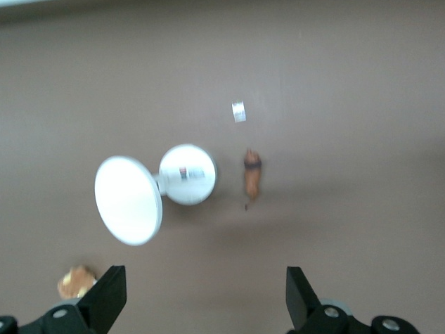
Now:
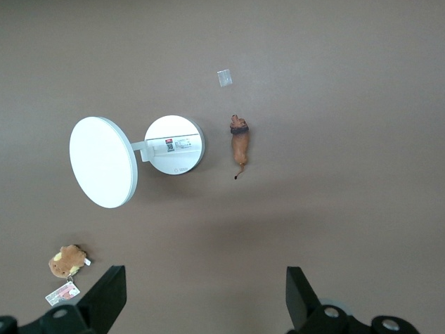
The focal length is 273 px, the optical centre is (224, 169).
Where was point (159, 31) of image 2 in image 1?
[177, 65]
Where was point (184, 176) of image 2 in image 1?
[196, 205]
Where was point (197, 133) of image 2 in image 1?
[210, 164]
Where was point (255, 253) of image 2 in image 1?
[262, 281]
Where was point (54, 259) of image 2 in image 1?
[63, 281]
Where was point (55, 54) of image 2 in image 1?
[75, 82]
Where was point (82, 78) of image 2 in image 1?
[101, 105]
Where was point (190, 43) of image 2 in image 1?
[207, 77]
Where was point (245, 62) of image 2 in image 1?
[259, 97]
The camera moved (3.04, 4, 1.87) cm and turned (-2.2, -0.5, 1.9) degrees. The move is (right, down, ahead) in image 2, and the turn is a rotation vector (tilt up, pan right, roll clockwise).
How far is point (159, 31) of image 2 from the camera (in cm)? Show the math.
Match in image 1: (177, 65)
Lens distortion: small
Without the rotation = (177, 65) rotated by (2.2, 0.5, -1.9) degrees = (175, 55)
Disparity in y = 55 - 31 = 24 px
Pixels from centre = 55 - 169 = -114 px
Depth = (focal length * move down - pixels from centre * move ahead) / disparity = (273 * 4 - (-114) * 1.87) / 24 = (1092 - (-213.18)) / 24 = 1305.18 / 24 = 54.4 cm
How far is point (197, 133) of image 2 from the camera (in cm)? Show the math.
Match in image 1: (210, 164)
Lens distortion: small
Without the rotation = (210, 164) rotated by (2.2, 0.5, -1.9) degrees = (212, 154)
Disparity in y = 154 - 133 = 21 px
Pixels from centre = 154 - 169 = -15 px
Depth = (focal length * move down - pixels from centre * move ahead) / disparity = (273 * 4 - (-15) * 1.87) / 21 = (1092 - (-28.05)) / 21 = 1120.05 / 21 = 53.3 cm
